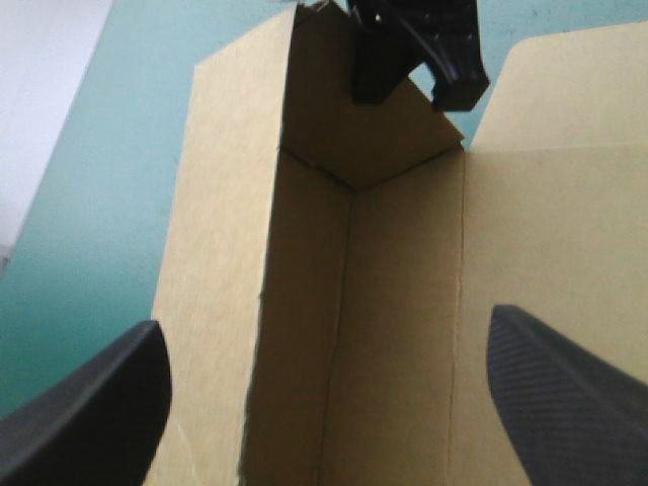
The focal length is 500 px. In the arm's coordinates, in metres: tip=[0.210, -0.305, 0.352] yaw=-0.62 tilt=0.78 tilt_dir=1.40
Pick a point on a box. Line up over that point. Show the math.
Box: pixel (345, 248)
Spot straight below the gripper: (480, 370)
Error right in the picture ~ -0.100 m
Error up in the picture ~ 0.104 m
Picture right, in the arm's axes = (cos(yaw), sin(yaw)) = (cos(-0.62), sin(-0.62)) = (0.814, -0.581)
Picture up, in the arm's axes = (-sin(yaw), cos(yaw)) = (0.581, 0.814)
Move = error right * picture right + error up * picture up = -0.100 * (0.814, -0.581) + 0.104 * (0.581, 0.814) = (-0.021, 0.143) m
Target = tip + move = (0.210, -0.305) + (-0.021, 0.143) = (0.189, -0.162) m
Length of the move = sqrt((-0.021)**2 + 0.143**2) = 0.145 m
Lined up before moving (within 0.02 m)? 0.145 >= 0.02, so no
